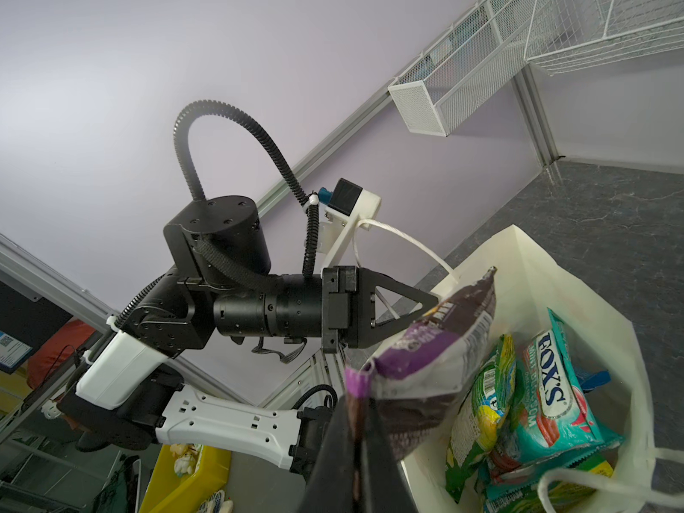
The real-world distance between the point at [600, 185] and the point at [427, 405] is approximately 70.5 centimeters.
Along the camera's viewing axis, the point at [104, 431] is 37.8 centimeters out.
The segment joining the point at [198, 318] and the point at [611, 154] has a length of 82.2 centimeters.
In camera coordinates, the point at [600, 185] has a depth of 56.1 centimeters.
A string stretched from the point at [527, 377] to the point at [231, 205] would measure 30.4 centimeters.
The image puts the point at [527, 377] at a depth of 26.7 centimeters.
